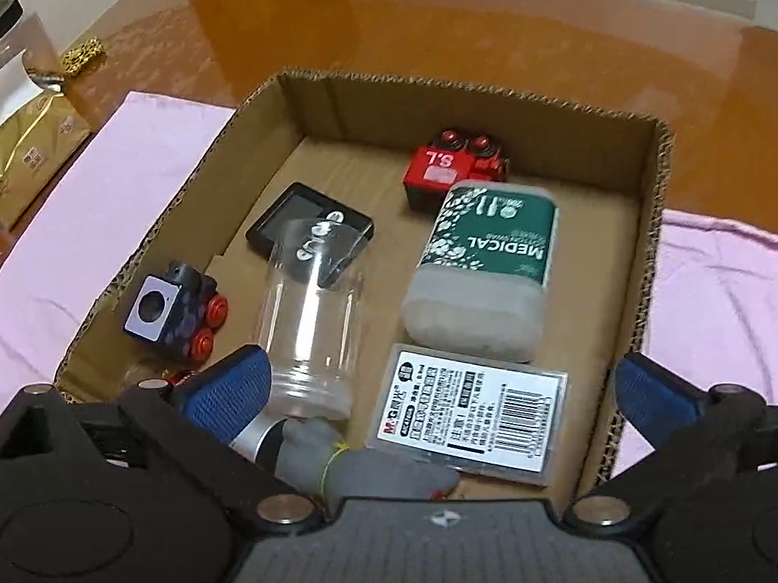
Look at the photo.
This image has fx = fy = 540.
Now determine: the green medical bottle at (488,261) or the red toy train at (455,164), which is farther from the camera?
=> the red toy train
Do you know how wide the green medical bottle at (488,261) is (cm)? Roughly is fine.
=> approximately 6 centimetres
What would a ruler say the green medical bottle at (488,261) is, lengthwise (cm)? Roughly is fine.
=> approximately 9 centimetres
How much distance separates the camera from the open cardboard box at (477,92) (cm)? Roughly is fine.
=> approximately 30 centimetres
